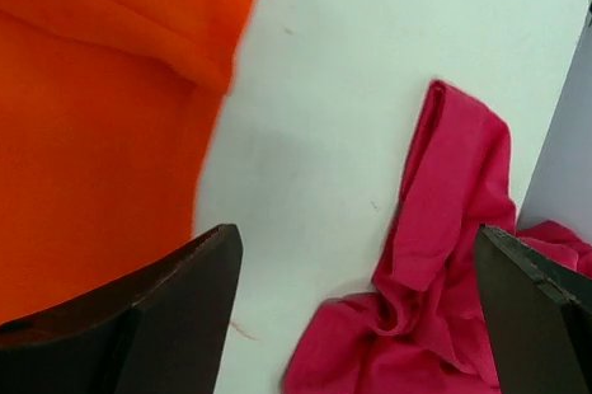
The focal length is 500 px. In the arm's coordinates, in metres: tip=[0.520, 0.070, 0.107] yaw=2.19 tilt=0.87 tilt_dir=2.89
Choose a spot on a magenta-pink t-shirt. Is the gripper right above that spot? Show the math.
Magenta-pink t-shirt: at (441, 282)
Where the gripper would land: (202, 156)
Offset right in the picture ≈ 0.135 m
Offset up in the picture ≈ -0.109 m
Picture right, in the arm's axes = (cos(yaw), sin(yaw)) = (cos(2.19), sin(2.19)) = (-0.580, 0.814)
Picture up, in the arm's axes = (-sin(yaw), cos(yaw)) = (-0.814, -0.580)
Move = offset right * picture right + offset up * picture up = 0.135 * (-0.580, 0.814) + (-0.109) * (-0.814, -0.580) = (0.010, 0.173) m
Goal = tip + move = (0.520, 0.070) + (0.010, 0.173) = (0.530, 0.243) m
Distance to move = sqrt(0.010^2 + 0.173^2) = 0.173 m
Lined up (within 0.02 m)? 0.173 >= 0.02, so no
